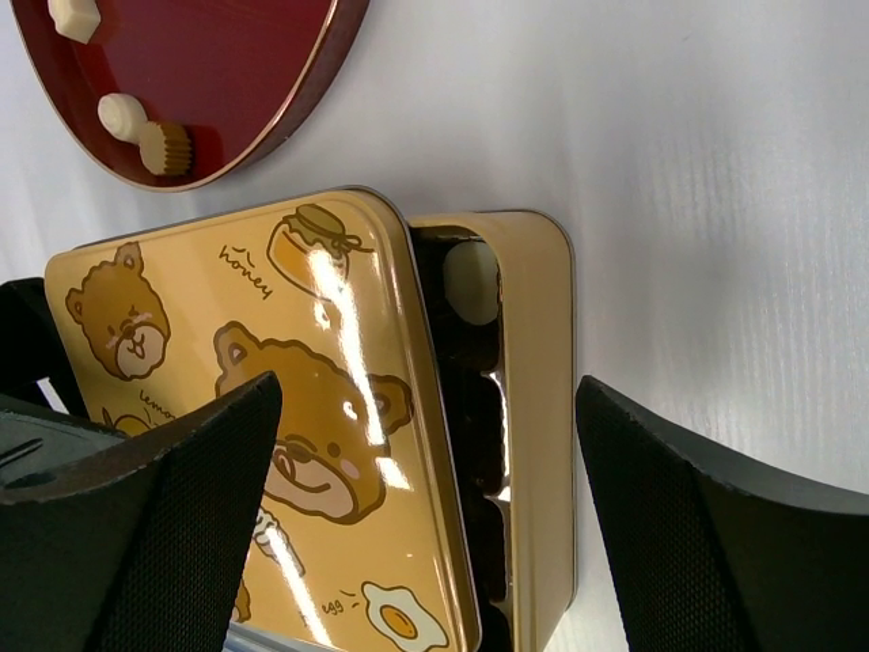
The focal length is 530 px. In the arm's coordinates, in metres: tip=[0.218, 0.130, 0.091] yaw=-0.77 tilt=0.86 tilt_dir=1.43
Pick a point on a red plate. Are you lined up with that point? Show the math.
Red plate: pixel (236, 71)
Where the gripper would land if it went straight down: (437, 384)
Error right in the image ≈ -0.166 m
Error up in the image ≈ 0.119 m
Image right, in the arm's axes = (cos(yaw), sin(yaw)) = (cos(-0.77), sin(-0.77)) = (0.718, -0.696)
Image up, in the arm's axes = (-sin(yaw), cos(yaw)) = (0.696, 0.718)
Move = error right × image right + error up × image up = -0.166 × (0.718, -0.696) + 0.119 × (0.696, 0.718) = (-0.036, 0.201) m
New position = tip + move = (0.218, 0.130) + (-0.036, 0.201) = (0.182, 0.331) m
Length of the move = √((-0.036)² + 0.201²) = 0.204 m
Lined up (within 0.02 m)? 0.204 ≥ 0.02, so no
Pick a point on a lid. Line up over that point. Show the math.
Lid: pixel (296, 288)
Where the gripper would land if it went straight down: (437, 384)
Error right in the image ≈ -0.043 m
Error up in the image ≈ 0.025 m
Image right, in the arm's axes = (cos(yaw), sin(yaw)) = (cos(-0.77), sin(-0.77)) = (0.718, -0.696)
Image up, in the arm's axes = (-sin(yaw), cos(yaw)) = (0.696, 0.718)
Move = error right × image right + error up × image up = -0.043 × (0.718, -0.696) + 0.025 × (0.696, 0.718) = (-0.013, 0.048) m
New position = tip + move = (0.218, 0.130) + (-0.013, 0.048) = (0.205, 0.178) m
Length of the move = √((-0.013)² + 0.048²) = 0.050 m
Lined up before the move (within 0.02 m)? 0.050 ≥ 0.02, so no
